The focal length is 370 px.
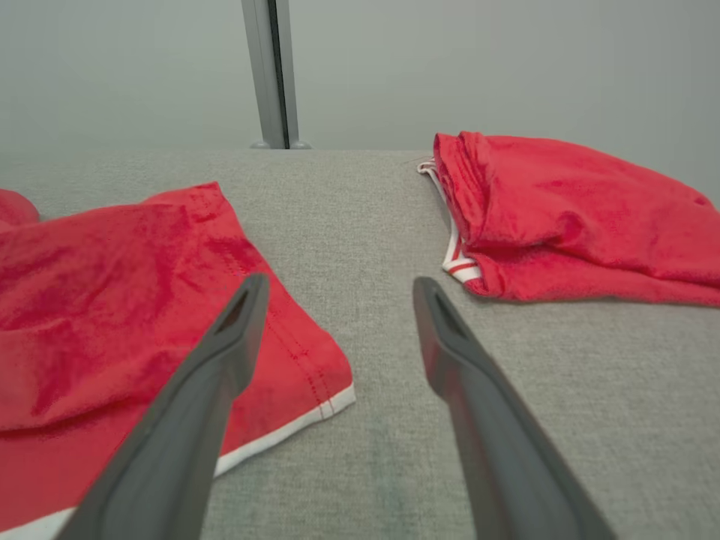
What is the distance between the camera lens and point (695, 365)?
0.179 m

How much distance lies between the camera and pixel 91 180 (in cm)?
30.2

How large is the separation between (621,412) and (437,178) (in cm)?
20.2

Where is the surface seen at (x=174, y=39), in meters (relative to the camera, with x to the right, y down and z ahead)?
(-0.283, -0.353, 0.539)

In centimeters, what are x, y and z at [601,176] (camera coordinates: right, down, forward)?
(16.7, -6.5, 25.9)

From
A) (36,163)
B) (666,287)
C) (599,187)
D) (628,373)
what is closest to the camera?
(628,373)

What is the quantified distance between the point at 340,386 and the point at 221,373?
0.084m

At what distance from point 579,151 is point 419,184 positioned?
12.5 cm

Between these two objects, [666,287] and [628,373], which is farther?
[666,287]

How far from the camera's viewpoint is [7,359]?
0.435 ft

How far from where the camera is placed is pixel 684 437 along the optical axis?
6.01 inches

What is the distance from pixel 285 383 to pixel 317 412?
1.9 cm

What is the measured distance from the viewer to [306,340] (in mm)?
163

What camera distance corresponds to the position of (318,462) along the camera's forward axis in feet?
0.465

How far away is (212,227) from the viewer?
0.198 metres

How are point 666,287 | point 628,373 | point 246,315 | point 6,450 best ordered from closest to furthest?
point 246,315 < point 6,450 < point 628,373 < point 666,287

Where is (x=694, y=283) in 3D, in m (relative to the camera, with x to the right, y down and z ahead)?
(0.195, 0.008, 0.216)

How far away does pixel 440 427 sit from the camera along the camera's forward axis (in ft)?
0.502

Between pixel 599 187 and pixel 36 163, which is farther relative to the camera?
pixel 36 163

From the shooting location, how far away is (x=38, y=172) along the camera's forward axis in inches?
12.57

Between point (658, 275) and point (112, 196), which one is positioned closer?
point (658, 275)

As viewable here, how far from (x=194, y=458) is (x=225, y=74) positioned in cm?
64.6
